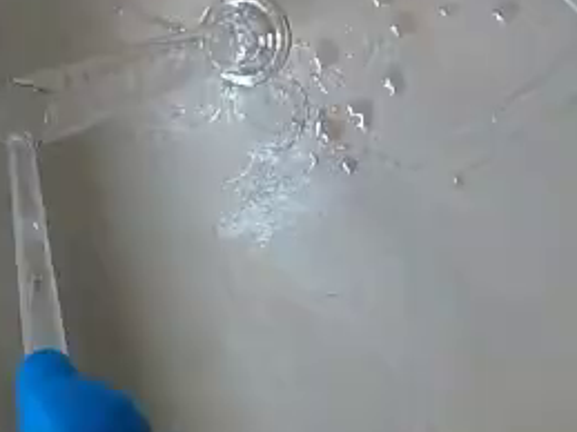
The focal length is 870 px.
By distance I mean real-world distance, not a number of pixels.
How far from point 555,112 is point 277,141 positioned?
0.165 m

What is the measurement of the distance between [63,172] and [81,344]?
14.2 cm

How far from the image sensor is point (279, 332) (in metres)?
0.606

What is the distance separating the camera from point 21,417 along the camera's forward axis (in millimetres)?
150

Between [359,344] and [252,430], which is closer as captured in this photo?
[359,344]

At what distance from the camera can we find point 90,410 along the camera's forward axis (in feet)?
0.478

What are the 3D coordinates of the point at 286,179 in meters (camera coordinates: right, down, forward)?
(-0.003, -0.024, 0.568)

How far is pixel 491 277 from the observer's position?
1.780 ft

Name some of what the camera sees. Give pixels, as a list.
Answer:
- cylinder (130,74)

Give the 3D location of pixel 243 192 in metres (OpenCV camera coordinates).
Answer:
(-0.031, -0.016, 0.582)

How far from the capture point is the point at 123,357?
0.663 meters

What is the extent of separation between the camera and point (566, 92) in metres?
0.495

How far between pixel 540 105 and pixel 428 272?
122 millimetres

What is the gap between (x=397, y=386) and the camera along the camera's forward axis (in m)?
0.588

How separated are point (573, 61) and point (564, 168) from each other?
0.060 metres

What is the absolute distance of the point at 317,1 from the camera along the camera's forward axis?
0.523 meters

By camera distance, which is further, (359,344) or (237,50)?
(359,344)

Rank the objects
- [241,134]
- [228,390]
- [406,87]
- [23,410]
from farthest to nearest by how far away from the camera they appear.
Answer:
1. [228,390]
2. [241,134]
3. [406,87]
4. [23,410]
